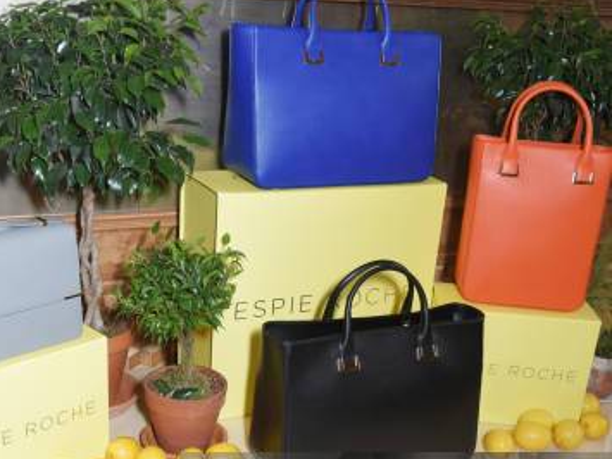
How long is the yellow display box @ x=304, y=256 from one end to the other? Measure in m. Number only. 0.506
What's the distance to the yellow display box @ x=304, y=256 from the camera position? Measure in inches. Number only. 87.2
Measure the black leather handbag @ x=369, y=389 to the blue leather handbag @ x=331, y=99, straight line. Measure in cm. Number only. 50.6
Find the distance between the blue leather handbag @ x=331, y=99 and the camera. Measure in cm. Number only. 213.2
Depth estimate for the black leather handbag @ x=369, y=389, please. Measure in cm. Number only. 198.4
